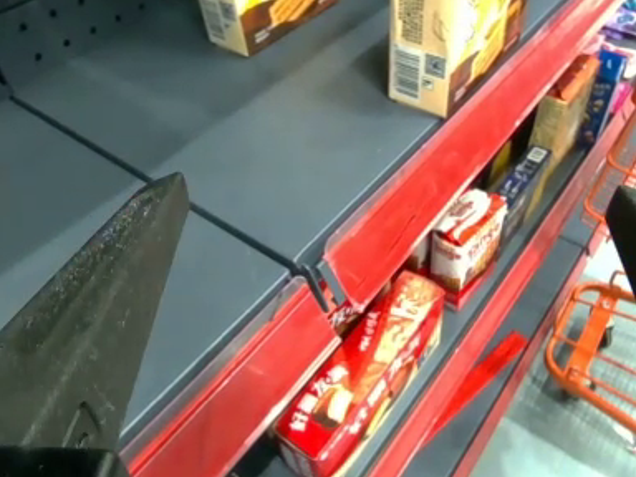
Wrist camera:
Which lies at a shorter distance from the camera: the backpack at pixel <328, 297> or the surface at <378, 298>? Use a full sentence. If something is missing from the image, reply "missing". missing
Find any grey shelf board and give the pixel. If something is missing from the image, reply "missing". <191, 156>
Where along the depth axis is the surface at <38, 239>, counting from the camera? Measure in cm. Use a full sentence. Relative to the camera, the surface at <38, 239> sits at a depth of 31.8 cm.
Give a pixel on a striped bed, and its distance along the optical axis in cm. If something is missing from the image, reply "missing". missing
